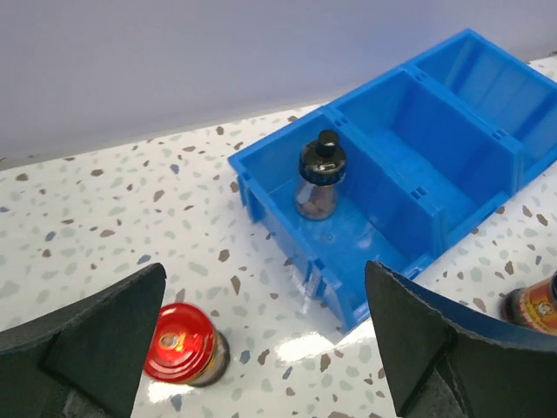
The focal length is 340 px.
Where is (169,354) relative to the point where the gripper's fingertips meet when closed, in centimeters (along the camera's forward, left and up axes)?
(13.2, 8.7, -9.4)

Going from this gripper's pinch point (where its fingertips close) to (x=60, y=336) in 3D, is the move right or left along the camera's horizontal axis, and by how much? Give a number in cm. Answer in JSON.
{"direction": "left", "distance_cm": 4.4}

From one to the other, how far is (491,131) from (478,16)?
276mm

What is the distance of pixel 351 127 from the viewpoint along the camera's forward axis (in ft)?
1.437

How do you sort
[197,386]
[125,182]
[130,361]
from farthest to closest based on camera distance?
[125,182] > [197,386] > [130,361]

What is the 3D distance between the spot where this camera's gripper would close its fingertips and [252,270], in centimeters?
31.8

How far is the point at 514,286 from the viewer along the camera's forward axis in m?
0.451

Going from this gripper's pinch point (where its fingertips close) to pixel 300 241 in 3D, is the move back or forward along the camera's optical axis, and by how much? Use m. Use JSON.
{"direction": "forward", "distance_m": 0.212}

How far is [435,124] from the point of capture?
1.631 feet

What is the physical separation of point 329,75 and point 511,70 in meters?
0.283

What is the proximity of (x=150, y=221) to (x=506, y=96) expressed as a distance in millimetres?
591

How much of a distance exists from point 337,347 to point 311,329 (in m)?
0.037

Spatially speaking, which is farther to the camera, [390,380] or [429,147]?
[429,147]

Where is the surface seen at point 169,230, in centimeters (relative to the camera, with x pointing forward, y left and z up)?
(48.7, 16.5, -2.7)

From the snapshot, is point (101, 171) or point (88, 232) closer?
point (88, 232)

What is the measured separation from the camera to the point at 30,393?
0.224 ft

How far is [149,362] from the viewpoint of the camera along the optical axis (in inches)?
10.95

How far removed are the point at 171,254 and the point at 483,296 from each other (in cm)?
42.3

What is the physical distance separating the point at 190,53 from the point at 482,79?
18.65 inches

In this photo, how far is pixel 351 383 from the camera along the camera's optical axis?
393 mm

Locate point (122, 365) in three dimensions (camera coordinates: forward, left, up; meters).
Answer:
(0.107, 0.051, -0.049)

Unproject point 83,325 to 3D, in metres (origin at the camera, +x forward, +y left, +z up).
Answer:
(0.086, 0.052, -0.029)

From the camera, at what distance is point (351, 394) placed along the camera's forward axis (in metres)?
0.388

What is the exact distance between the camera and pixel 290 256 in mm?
452

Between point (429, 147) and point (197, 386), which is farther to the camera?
point (429, 147)

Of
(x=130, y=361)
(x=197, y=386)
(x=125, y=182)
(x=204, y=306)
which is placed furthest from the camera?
(x=125, y=182)

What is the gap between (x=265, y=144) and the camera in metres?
0.422
